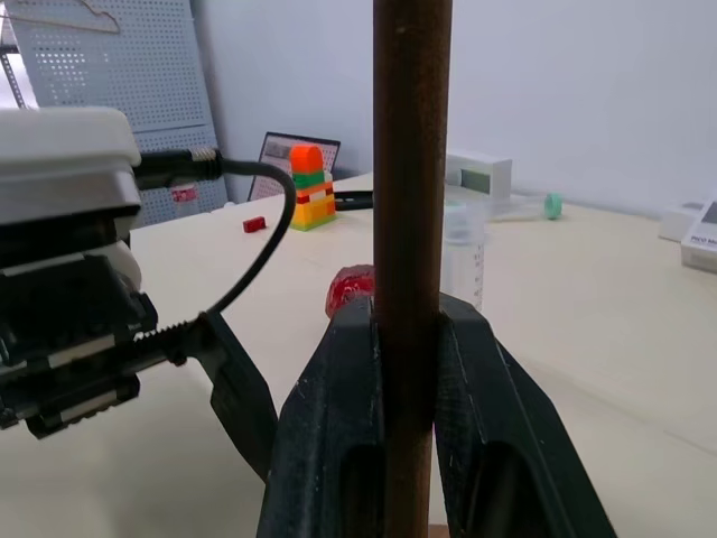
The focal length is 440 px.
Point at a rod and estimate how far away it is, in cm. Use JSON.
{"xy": [411, 28], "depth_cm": 6.6}
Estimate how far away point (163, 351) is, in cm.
17.4
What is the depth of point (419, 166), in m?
0.07
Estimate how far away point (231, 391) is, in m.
0.16
